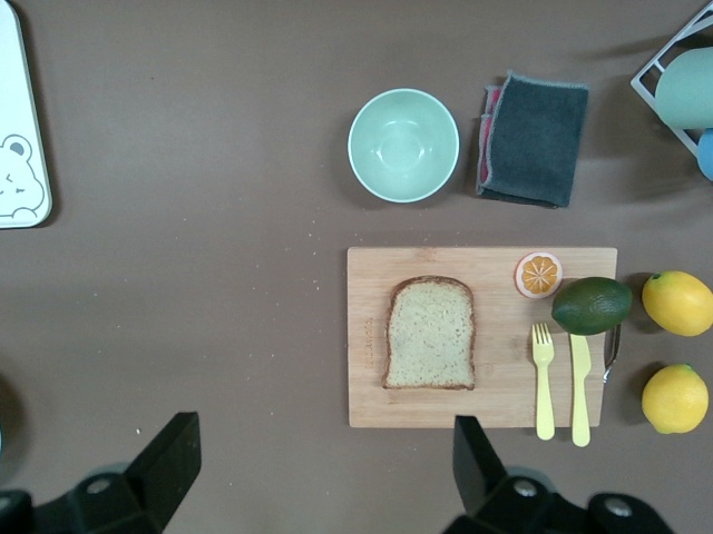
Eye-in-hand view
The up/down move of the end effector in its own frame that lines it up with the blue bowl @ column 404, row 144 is 16.5 centimetres up.
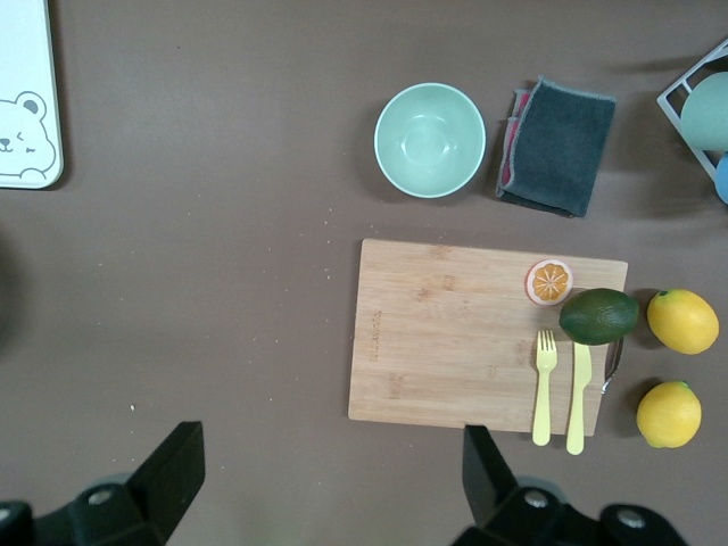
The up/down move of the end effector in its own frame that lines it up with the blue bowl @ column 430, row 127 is 18.8 centimetres up.
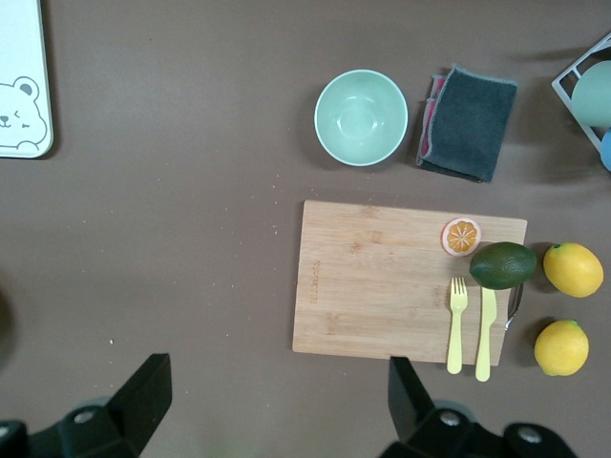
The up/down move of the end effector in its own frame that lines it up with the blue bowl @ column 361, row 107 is 18.8 centimetres up.
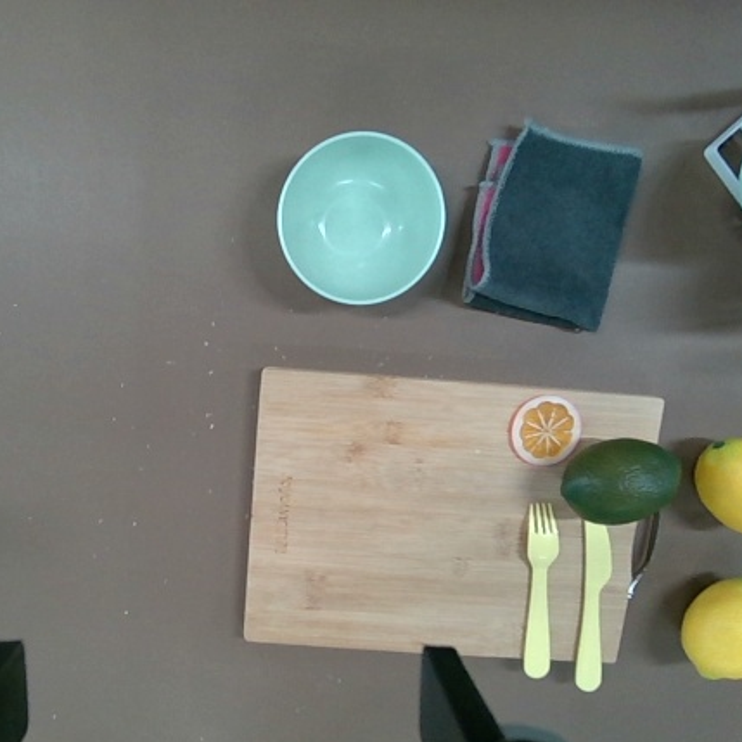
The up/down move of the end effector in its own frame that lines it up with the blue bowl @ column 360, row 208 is 17.9 centimetres up.
